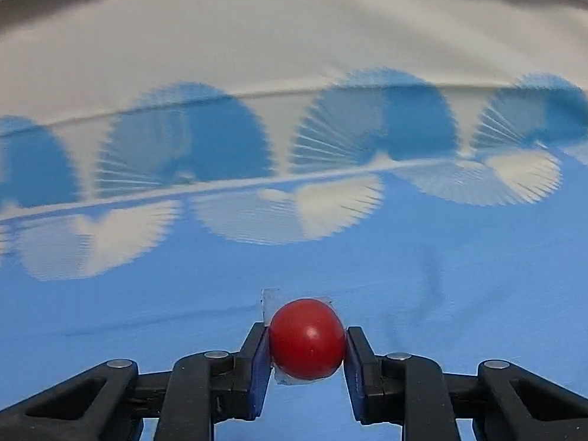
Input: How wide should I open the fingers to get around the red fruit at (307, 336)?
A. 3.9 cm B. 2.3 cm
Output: B. 2.3 cm
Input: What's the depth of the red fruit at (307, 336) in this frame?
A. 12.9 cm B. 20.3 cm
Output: A. 12.9 cm
